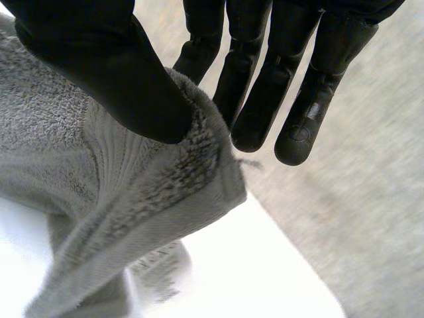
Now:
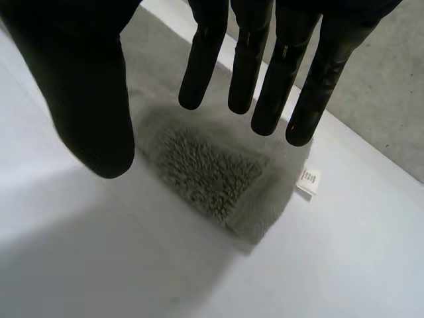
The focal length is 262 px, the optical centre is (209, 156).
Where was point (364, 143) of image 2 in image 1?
[269, 225]
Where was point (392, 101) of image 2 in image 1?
[292, 198]
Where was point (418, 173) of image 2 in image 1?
[303, 253]
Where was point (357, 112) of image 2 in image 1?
[269, 200]
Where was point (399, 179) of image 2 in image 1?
[284, 258]
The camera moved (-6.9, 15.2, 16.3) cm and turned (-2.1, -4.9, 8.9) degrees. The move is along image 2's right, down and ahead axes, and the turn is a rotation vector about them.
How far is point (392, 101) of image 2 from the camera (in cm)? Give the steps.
Match in image 1: (292, 198)
Lens distortion: small
With the camera's turn undone = (292, 198) rotated by (2.1, 4.9, -8.9) degrees = (322, 174)
Disparity in y = 174 − 101 = 73 px
Pixels from centre = 174 − 156 = 18 px
Depth = (focal length × move down − pixels from centre × move ahead) / disparity = (262 × 15.2 − 18 × 16.3) / 73 = (3982.4 − 293.4) / 73 = 3689 / 73 = 50.5 cm
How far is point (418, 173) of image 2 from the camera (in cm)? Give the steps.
Match in image 1: (303, 253)
Lens distortion: small
With the camera's turn undone = (303, 253) rotated by (2.1, 4.9, -8.9) degrees = (341, 228)
Disparity in x = 341 − 418 = -77 px
Pixels from centre = 341 − 209 = 132 px
Depth = (focal length × move right − pixels from centre × move ahead) / disparity = (262 × (-6.9) − 132 × 16.3) / (-77) = (-1807.8 − 2151.6) / (-77) = -3959.4 / (-77) = 51.4 cm
